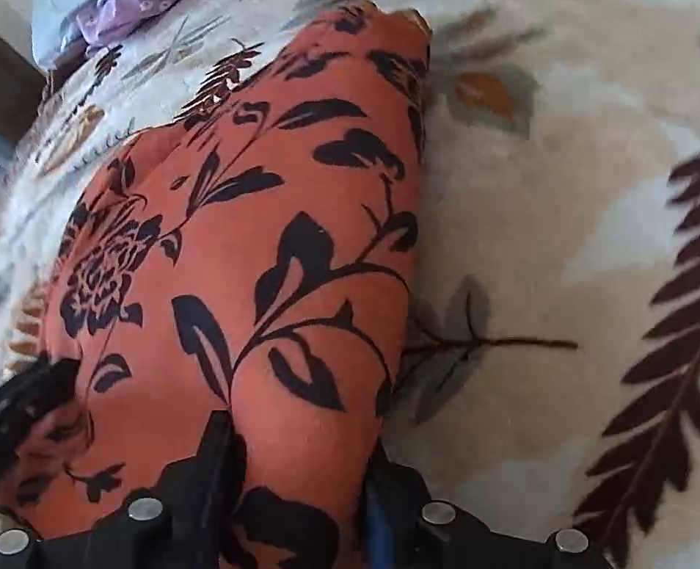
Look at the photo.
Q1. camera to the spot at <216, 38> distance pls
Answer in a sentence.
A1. I'd estimate 44.8 cm.

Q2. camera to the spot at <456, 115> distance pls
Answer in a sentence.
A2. I'd estimate 21.8 cm.

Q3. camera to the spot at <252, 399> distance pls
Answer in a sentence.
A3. I'd estimate 11.0 cm.

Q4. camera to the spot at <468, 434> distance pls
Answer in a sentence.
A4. I'd estimate 13.4 cm.

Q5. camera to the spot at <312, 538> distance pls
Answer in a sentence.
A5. I'd estimate 9.0 cm.

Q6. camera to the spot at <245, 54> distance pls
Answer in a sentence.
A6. I'd estimate 37.7 cm.

